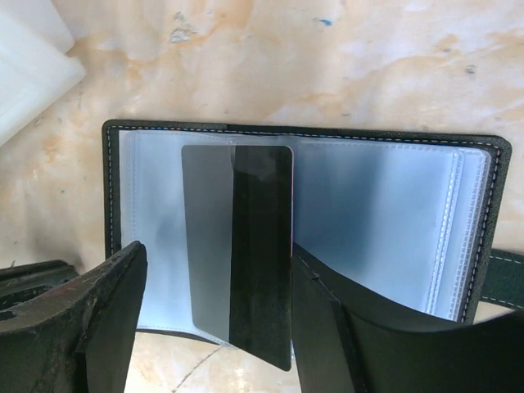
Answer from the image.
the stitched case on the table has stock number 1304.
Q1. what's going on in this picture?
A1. an open black-edged case with clear pockets and a dark folded panel in the middle lies on a marbled, cream-coloured surface, with black gripper fingers near it and something white in the corner.

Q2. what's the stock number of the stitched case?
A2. it's 1304

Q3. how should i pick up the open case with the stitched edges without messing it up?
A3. grip it gently by its stitched border and keep it level so the dark flap in the middle doesn't get bent.

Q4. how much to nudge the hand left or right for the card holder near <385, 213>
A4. right by 6.6 cm

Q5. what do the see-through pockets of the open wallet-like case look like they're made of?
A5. they look like clear, flexible plastic.

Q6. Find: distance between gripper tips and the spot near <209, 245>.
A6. 0.7 cm

